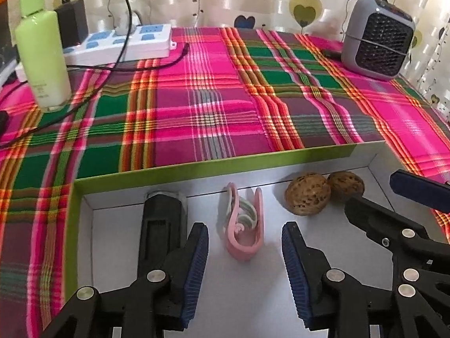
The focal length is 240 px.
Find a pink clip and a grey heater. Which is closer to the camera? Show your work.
Pink clip: at (245, 241), depth ≈ 13.9 cm
Grey heater: at (379, 35), depth ≈ 28.5 cm
Comparison: 13.9 < 28.5
Closer to the camera: pink clip
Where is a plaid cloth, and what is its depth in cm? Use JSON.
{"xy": [245, 92], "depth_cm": 25.6}
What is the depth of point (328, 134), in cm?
23.2
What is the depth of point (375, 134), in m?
0.246
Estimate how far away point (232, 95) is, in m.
0.248
